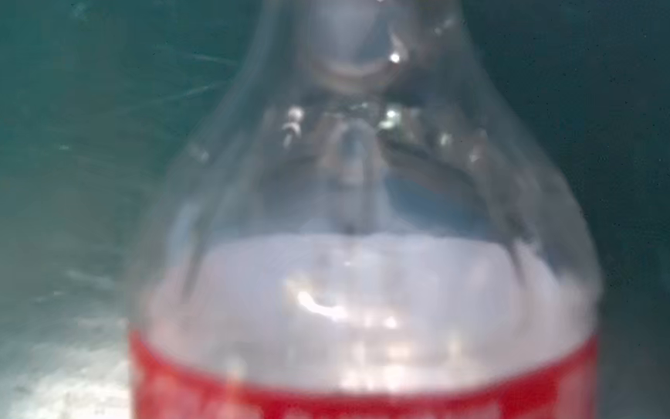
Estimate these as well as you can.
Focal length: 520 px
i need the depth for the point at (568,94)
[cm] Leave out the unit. 9.1
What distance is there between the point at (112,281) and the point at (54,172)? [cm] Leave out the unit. 2.3
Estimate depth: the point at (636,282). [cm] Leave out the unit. 9.8
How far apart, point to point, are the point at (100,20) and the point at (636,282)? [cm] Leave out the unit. 11.1
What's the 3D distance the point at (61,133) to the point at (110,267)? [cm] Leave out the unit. 2.7
